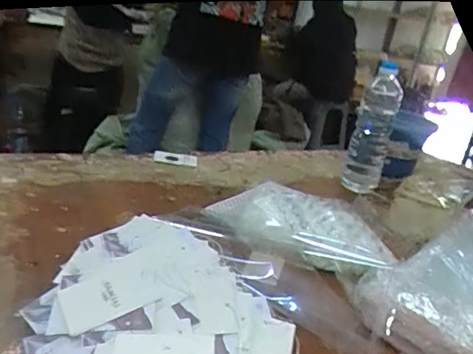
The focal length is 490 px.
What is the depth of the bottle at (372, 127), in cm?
102.1
